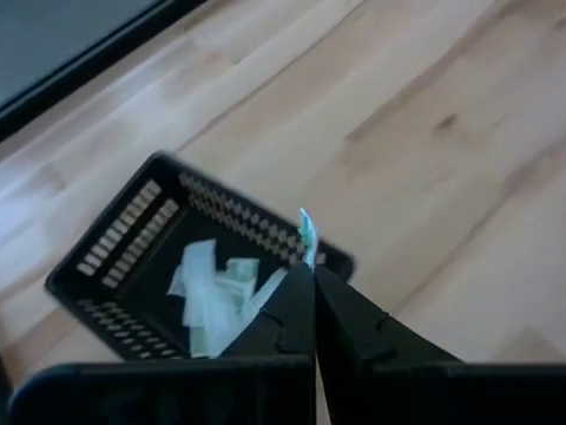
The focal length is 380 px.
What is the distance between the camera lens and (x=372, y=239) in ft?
0.882

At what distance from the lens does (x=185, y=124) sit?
335mm

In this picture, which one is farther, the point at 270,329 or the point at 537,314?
the point at 537,314

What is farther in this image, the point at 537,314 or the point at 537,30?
the point at 537,30

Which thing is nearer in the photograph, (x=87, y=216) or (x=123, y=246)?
(x=123, y=246)

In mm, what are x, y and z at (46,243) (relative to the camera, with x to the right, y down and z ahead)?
(-190, 25, 304)

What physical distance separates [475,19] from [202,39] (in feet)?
0.836

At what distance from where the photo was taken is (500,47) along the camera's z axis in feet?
1.059

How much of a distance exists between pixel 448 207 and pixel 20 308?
32.4 centimetres

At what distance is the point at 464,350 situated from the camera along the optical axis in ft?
0.759

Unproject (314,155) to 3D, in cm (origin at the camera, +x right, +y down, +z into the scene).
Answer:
(2.5, -4.5, 30.4)

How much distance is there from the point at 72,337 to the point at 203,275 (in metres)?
0.106

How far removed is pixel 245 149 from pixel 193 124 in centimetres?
5.6

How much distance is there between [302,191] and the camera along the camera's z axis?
0.292 meters

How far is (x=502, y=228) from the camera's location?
259 millimetres

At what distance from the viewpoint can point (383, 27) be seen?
1.150ft

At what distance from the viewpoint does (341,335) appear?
7.4cm
